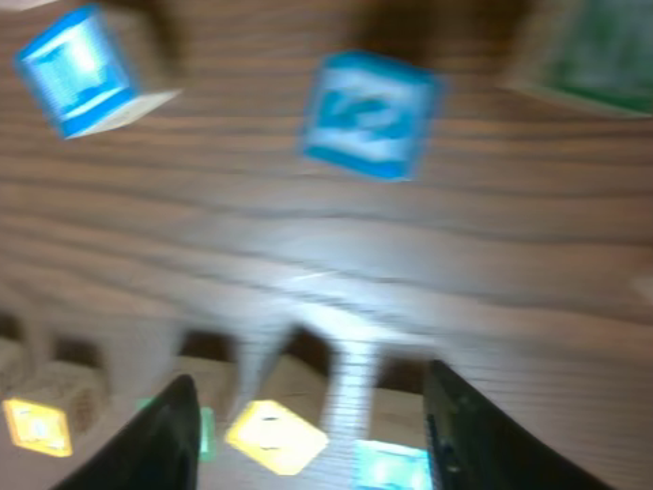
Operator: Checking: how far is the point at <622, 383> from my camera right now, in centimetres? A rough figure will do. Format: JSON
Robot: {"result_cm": 18}
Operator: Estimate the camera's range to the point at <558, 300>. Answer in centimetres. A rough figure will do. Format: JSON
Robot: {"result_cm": 17}
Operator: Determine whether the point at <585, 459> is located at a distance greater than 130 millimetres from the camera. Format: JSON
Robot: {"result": true}
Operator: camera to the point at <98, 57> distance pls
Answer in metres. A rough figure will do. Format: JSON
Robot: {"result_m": 0.13}
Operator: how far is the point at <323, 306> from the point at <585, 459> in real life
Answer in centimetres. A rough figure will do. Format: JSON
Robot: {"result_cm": 13}
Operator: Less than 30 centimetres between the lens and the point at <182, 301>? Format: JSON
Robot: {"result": true}
